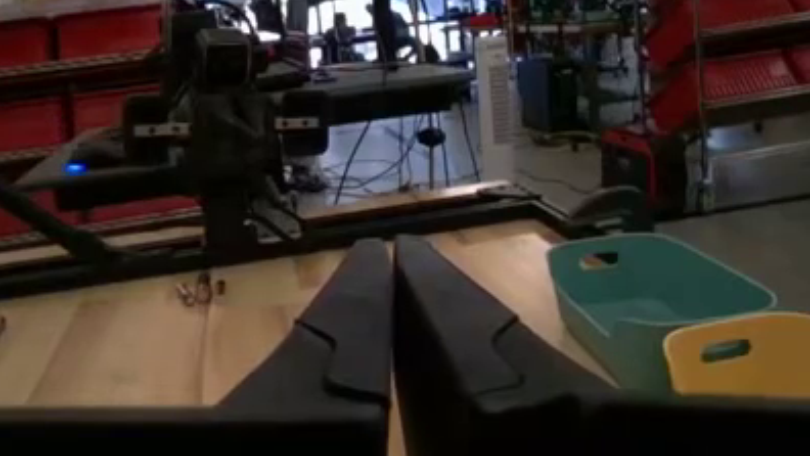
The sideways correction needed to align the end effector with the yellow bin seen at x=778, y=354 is 263 mm to the right.
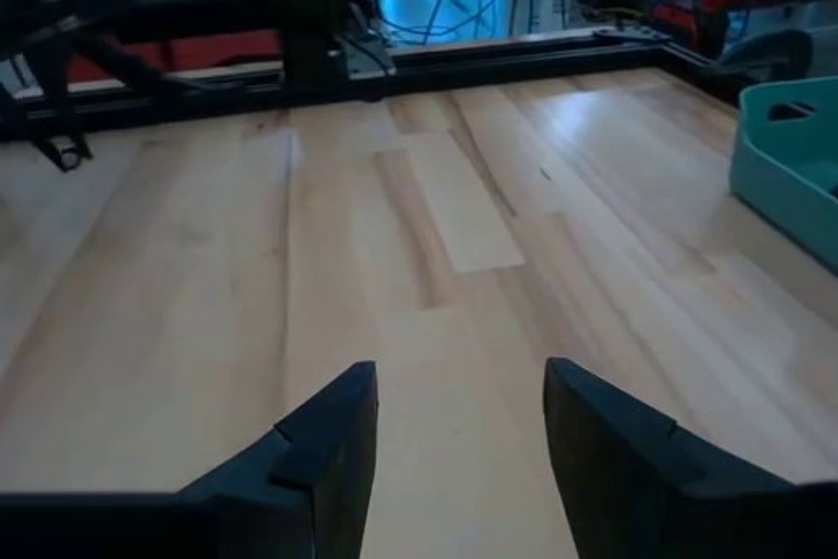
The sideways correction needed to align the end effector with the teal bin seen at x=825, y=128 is 264 mm to the right.
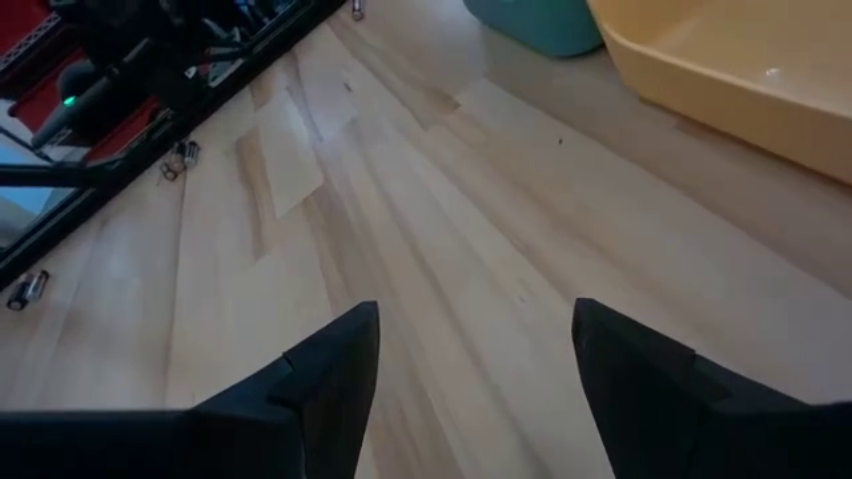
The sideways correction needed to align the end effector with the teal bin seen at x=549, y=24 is 47 mm to the right.
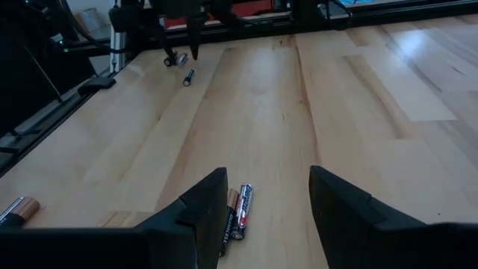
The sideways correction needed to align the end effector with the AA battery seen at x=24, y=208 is 196 mm to the left.
